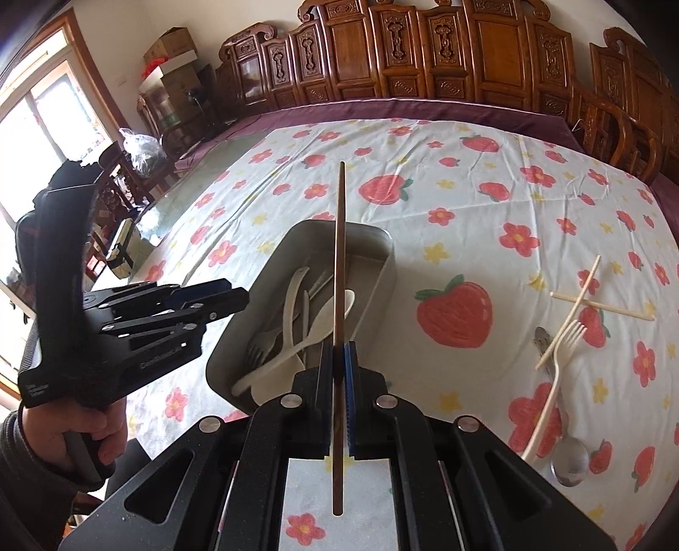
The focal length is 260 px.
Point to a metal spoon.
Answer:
(568, 463)

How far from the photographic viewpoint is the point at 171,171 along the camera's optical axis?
4.508ft

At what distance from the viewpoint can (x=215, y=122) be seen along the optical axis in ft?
4.67

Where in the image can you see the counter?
[445,203]

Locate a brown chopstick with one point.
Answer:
[338,297]

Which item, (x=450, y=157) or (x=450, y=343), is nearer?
(x=450, y=343)

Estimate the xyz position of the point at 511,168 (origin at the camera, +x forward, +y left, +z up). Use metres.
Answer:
(0.343, -0.298, 0.202)

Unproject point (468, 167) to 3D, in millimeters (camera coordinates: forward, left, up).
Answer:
(366, -218, 199)

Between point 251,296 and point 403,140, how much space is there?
428mm

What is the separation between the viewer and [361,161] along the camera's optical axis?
0.44 meters

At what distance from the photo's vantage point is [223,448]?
2.41 inches

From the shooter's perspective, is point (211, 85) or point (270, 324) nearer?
point (270, 324)

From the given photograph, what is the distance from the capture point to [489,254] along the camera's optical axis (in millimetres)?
266

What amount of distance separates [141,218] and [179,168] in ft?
2.90

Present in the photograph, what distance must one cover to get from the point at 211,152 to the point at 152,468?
0.99 meters

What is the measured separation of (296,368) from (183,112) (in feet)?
6.37

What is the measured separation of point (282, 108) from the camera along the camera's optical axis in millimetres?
1307

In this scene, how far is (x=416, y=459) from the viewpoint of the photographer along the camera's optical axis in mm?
55

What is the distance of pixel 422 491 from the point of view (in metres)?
0.04

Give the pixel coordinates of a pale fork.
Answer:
(556, 374)

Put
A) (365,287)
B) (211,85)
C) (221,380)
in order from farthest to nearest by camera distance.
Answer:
(211,85), (365,287), (221,380)
